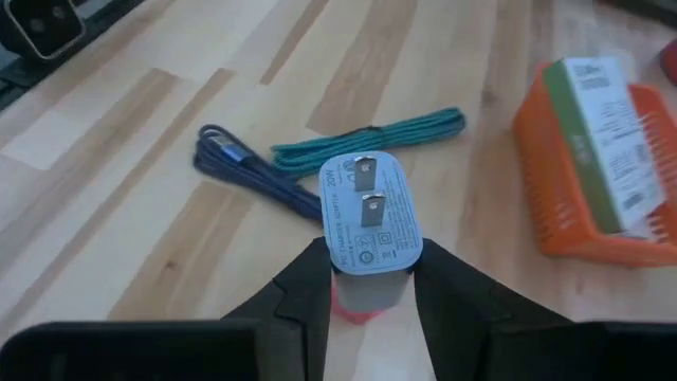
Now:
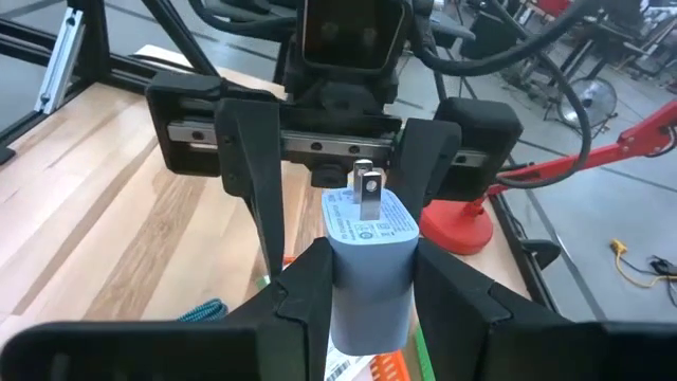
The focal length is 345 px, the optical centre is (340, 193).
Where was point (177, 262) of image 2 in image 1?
[403, 69]
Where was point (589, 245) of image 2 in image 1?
out of view
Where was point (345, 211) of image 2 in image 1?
moved
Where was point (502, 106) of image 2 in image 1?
out of view
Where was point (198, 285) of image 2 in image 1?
[428, 94]
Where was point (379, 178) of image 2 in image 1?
moved
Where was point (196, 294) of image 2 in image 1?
[428, 103]
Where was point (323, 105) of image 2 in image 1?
out of view
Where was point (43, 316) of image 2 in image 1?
[289, 91]
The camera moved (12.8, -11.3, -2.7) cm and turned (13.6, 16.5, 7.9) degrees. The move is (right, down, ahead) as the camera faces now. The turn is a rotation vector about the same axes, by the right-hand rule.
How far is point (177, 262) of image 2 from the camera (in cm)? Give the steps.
Match in image 1: (403, 69)
Lens distortion: small
Corrected for the turn = (403, 69) rotated by (-13.6, -16.5, -7.9) degrees = (291, 156)
Disparity in x = 291 - 177 = 114 px
Pixels from centre = 291 - 340 = -49 px
Depth = (focal length * move right - pixels from centre * move ahead) / disparity = (345 * 12.8 - (-49) * (-2.7)) / 114 = (4416 - 132.3) / 114 = 4283.7 / 114 = 37.6 cm
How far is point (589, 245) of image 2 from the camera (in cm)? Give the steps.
Match in image 1: out of view, so can't triangulate
Estimated depth ≈ 232.9 cm
